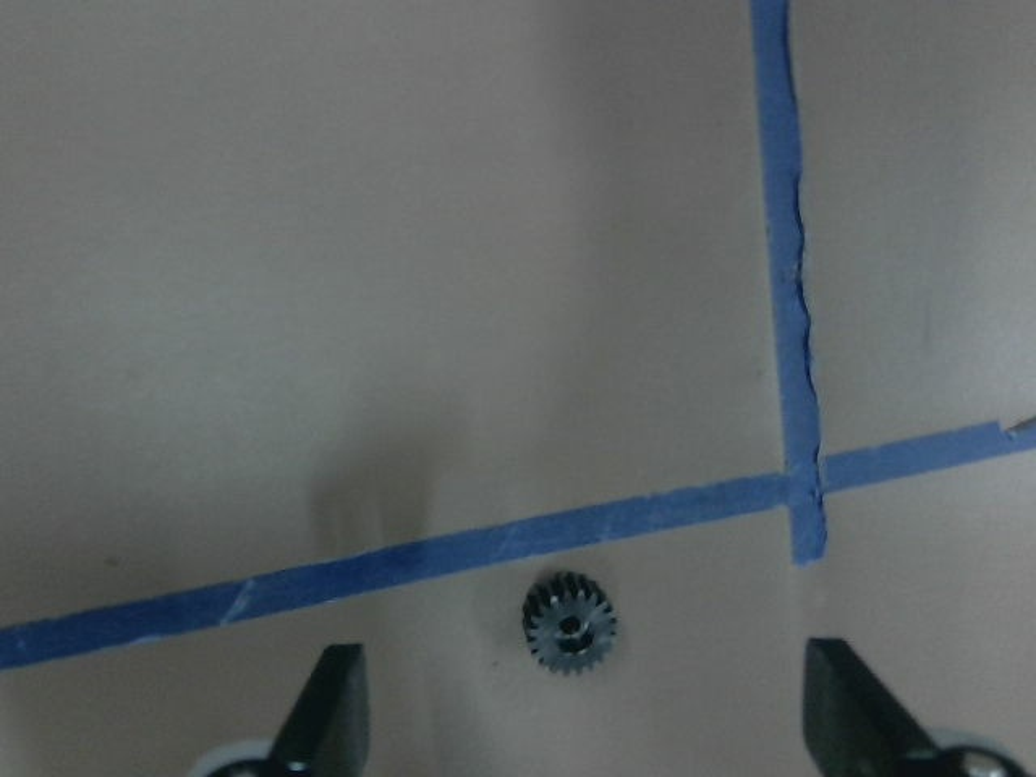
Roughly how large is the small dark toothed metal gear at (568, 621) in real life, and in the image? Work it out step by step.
Physical span ≈ 2.5 cm
Edges: (549, 580), (590, 668)
Span in pixels = sqrt((590 - 549)^2 + (668 - 580)^2) = 97 px
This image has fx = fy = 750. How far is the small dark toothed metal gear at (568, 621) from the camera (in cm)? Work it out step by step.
Distance from the camera = focal length * physical span / span in pixels = 750 * 2.5 / 97 = 19.3 cm
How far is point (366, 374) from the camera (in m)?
0.169
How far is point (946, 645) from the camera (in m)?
0.204
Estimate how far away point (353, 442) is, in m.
0.171
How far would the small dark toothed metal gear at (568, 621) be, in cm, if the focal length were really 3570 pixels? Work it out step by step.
Distance from the camera = focal length * physical span / span in pixels = 3570 * 2.5 / 97 = 92.0 cm
